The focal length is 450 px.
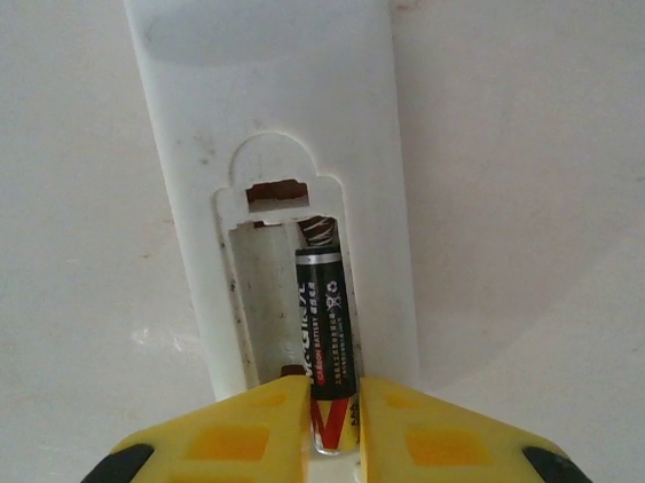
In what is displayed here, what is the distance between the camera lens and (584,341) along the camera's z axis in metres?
0.109

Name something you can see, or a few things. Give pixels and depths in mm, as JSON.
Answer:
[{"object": "white remote", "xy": [275, 111], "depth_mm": 82}, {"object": "battery", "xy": [327, 329], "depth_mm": 89}]

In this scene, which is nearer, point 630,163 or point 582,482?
point 582,482

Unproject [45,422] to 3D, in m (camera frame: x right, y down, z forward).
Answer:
(-0.082, 0.053, 0.133)

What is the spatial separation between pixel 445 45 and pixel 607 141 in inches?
1.61

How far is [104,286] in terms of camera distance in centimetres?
11.7

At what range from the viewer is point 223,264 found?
93 millimetres

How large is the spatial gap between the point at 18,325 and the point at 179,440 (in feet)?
0.280

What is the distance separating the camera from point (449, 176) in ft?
0.329

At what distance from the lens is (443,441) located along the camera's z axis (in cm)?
7.1

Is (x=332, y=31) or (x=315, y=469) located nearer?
(x=332, y=31)

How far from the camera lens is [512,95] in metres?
0.094

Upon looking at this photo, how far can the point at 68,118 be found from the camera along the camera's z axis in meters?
0.105

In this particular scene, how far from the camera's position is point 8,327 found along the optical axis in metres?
0.124

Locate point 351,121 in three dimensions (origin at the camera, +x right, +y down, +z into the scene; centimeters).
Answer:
(0.5, -2.2, 8.2)

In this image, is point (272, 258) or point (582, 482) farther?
point (272, 258)

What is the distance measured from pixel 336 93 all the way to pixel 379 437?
0.058 meters

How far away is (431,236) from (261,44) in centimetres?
5.6
